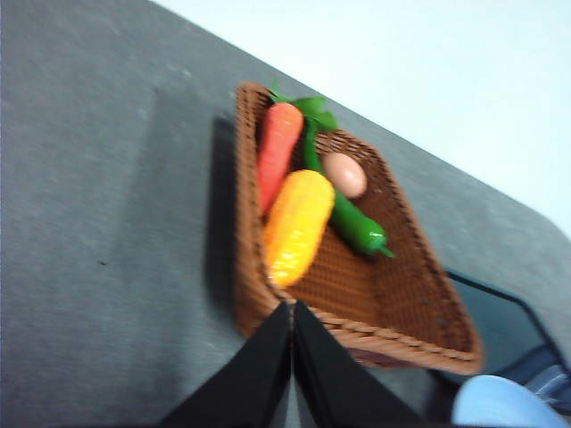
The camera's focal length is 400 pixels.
**If this photo were rotated 180 degrees, would the wicker basket at 395,311 end up left of centre?**
yes

**Sliding the camera sideways to get the wicker basket at 395,311 out of the shot quickest, which way should it move, left or right?**
left

